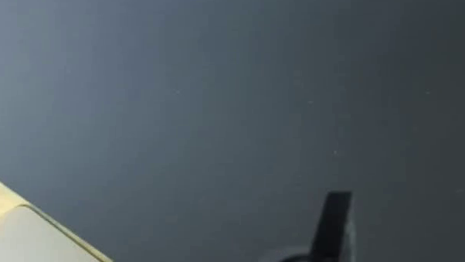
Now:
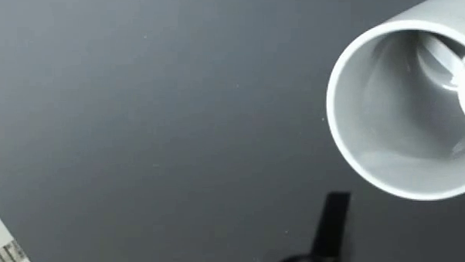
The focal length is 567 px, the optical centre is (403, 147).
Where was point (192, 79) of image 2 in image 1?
out of view
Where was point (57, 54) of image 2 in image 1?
[56, 25]
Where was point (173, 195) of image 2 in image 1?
[202, 114]
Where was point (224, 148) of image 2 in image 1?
[235, 50]
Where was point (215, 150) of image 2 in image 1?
[227, 56]
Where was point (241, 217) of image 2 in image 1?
[268, 108]
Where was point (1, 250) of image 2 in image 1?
out of view
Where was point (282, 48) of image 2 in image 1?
out of view
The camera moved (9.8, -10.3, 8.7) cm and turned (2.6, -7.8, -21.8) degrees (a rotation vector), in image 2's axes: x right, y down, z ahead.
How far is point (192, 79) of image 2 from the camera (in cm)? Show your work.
In image 1: out of view, so can't triangulate
Depth by eye ≈ 43.0 cm
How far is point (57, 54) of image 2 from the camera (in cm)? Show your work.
In image 1: (56, 25)
Lens distortion: small
Without the rotation = (56, 25) rotated by (-2.6, 7.8, 21.8) degrees = (215, -39)
Parallax in x = 215 − 57 = 158 px
Pixels from centre = 215 − 403 = -188 px
Depth = (focal length × move right − pixels from centre × move ahead) / parallax = (567 × 9.8 − (-188) × 8.7) / 158 = (5556.6 − (-1635.6)) / 158 = 7192.2 / 158 = 45.5 cm
